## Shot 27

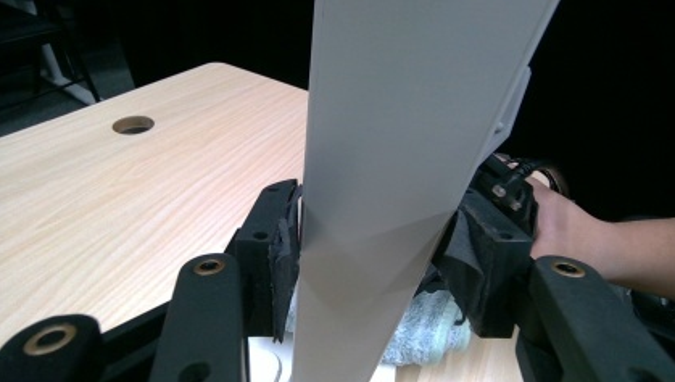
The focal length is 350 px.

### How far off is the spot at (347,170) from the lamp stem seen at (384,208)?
My estimate is 1.5 centimetres.

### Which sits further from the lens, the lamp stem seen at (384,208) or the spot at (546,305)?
Probably the lamp stem seen at (384,208).

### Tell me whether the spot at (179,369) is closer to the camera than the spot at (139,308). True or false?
true

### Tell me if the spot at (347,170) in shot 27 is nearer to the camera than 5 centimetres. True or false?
false

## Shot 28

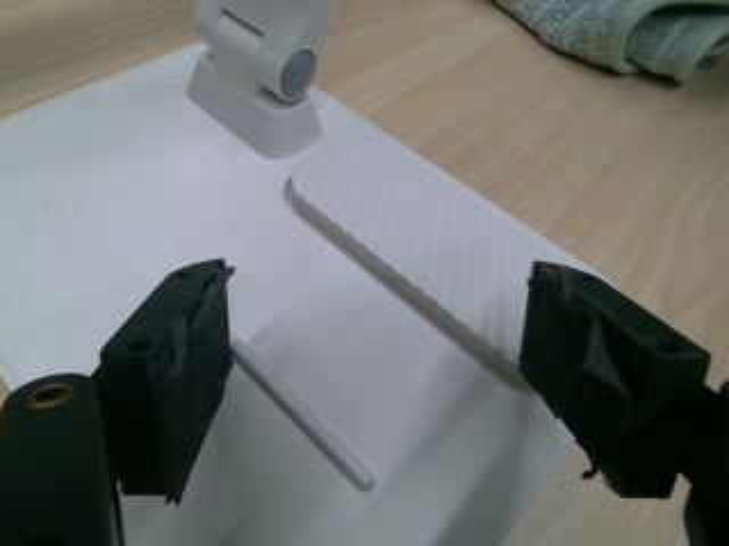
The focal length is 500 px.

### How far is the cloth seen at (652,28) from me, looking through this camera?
It's 22.7 centimetres away.

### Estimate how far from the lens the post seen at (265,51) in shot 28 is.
The depth is 13.1 centimetres.

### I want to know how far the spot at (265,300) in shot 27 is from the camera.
7.7 centimetres, roughly.

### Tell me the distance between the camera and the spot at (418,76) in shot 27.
Approximately 7.0 centimetres.

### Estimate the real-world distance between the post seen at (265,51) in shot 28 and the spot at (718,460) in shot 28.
It comes to 12.8 centimetres.

